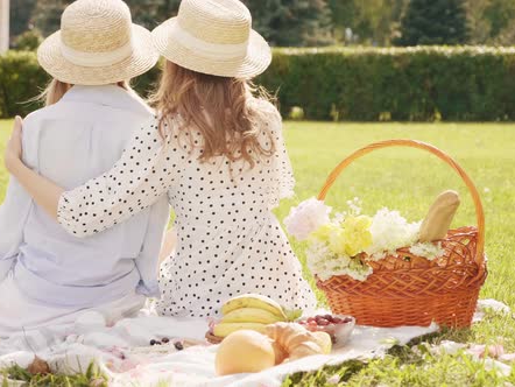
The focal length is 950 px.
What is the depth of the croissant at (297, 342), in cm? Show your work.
Edge pixels: (275, 353), (321, 342)
Physical span ≈ 17.7 cm
Apparent span = sqrt((321 - 275)^2 + (353 - 342)^2) = 47 px
Distance = focal length * physical span / apparent span = 950 * 17.7 / 47 = 357.8 cm
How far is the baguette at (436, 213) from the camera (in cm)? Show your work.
Edge pixels: (450, 190), (427, 242)
Physical span ≈ 23.6 cm
Apparent span = sqrt((450 - 427)^2 + (242 - 190)^2) = 57 px
Distance = focal length * physical span / apparent span = 950 * 23.6 / 57 = 393.3 cm
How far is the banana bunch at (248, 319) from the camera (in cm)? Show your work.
Edge pixels: (209, 330), (287, 319)
Physical span ≈ 31.2 cm
Apparent span = sqrt((287 - 209)^2 + (330 - 319)^2) = 79 px
Distance = focal length * physical span / apparent span = 950 * 31.2 / 79 = 375.2 cm
